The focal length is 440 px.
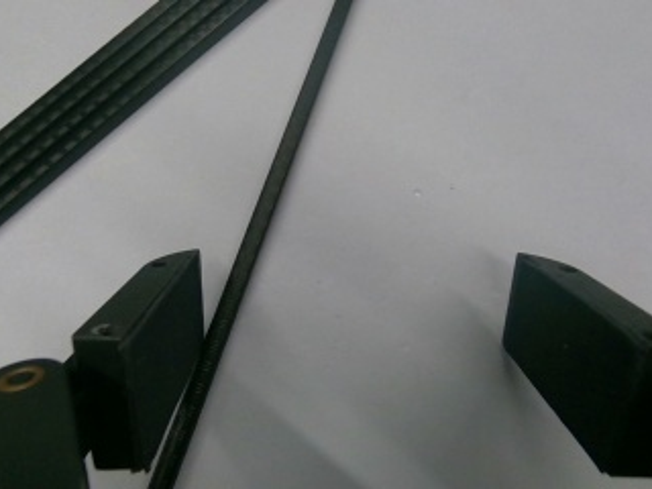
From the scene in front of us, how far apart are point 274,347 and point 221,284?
2.1 centimetres

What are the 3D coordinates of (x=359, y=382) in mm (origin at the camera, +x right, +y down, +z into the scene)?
(8, 33, 106)

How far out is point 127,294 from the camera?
7.1cm

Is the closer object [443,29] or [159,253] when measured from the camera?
[159,253]

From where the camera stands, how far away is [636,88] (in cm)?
14.3

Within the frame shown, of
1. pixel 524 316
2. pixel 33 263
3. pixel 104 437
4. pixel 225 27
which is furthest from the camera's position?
pixel 225 27

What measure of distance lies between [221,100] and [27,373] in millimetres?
95

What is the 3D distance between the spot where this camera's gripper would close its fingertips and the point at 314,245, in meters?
0.011

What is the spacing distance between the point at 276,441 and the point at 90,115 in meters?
0.101

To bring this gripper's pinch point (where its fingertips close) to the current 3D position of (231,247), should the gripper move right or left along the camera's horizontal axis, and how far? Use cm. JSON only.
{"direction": "left", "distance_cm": 3.0}

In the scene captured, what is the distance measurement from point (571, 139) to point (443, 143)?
0.039 meters

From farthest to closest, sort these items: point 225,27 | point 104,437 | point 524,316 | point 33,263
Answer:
point 225,27, point 33,263, point 524,316, point 104,437

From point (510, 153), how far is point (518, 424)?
7.4 cm

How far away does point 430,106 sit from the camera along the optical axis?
136 millimetres

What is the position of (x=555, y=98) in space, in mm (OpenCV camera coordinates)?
(71, -45, 140)

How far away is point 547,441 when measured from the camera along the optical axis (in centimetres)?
10.4

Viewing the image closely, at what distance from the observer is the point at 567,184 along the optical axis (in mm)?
129

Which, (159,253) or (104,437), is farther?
(159,253)

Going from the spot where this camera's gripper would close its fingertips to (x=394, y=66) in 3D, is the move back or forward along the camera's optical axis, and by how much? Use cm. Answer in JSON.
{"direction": "forward", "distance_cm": 2.8}

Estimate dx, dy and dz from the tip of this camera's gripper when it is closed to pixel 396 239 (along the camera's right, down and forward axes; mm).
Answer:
(14, -8, 7)

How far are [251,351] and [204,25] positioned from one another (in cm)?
10.2

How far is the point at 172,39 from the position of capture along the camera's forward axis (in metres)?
0.134

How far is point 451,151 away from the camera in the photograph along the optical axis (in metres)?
0.130

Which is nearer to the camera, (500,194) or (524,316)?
(524,316)

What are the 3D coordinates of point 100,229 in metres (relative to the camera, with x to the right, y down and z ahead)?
(-0.059, -0.004, 0.115)

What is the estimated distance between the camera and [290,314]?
0.110 metres

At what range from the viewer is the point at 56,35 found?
0.449 ft
